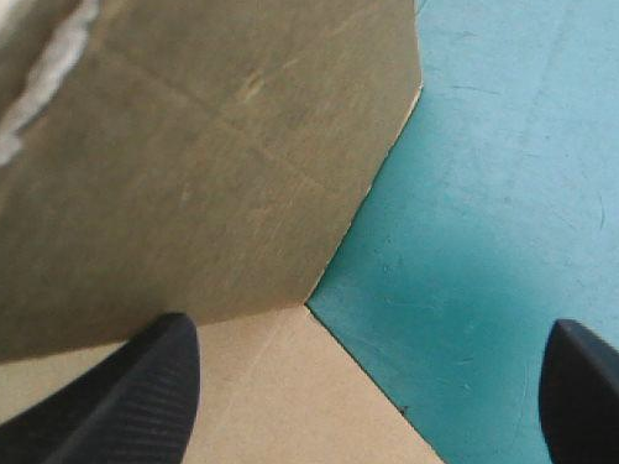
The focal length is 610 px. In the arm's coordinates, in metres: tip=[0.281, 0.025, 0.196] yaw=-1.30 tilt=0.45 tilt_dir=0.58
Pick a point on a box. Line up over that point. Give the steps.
Box: pixel (218, 154)
Where the gripper would land: (408, 302)
Gap right in the image ≈ -0.024 m
Gap up in the image ≈ 0.038 m
Image right, in the arm's axes = (cos(yaw), sin(yaw)) = (cos(-1.30), sin(-1.30)) = (0.267, -0.964)
Image up, in the arm's axes = (-sin(yaw), cos(yaw)) = (0.964, 0.267)
Move = gap right * image right + gap up * image up = -0.024 * (0.267, -0.964) + 0.038 * (0.964, 0.267) = (0.030, 0.033) m
Goal = tip + move = (0.281, 0.025) + (0.030, 0.033) = (0.311, 0.058) m
Length of the move = sqrt(0.030^2 + 0.033^2) = 0.045 m
Lined up before the move (within 0.02 m)? 0.045 >= 0.02, so no
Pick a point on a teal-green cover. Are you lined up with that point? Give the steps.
Teal-green cover: pixel (562, 116)
Where the gripper would land: (408, 302)
Gap right in the image ≈ 0.058 m
Gap up in the image ≈ 0.073 m
Image right, in the arm's axes = (cos(yaw), sin(yaw)) = (cos(-1.30), sin(-1.30)) = (0.267, -0.964)
Image up, in the arm's axes = (-sin(yaw), cos(yaw)) = (0.964, 0.267)
Move = gap right * image right + gap up * image up = 0.058 * (0.267, -0.964) + 0.073 * (0.964, 0.267) = (0.086, -0.036) m
Goal = tip + move = (0.281, 0.025) + (0.086, -0.036) = (0.367, -0.011) m
Length of the move = sqrt(0.086^2 + (-0.036)^2) = 0.093 m
Lined up (within 0.02 m)? 0.093 >= 0.02, so no
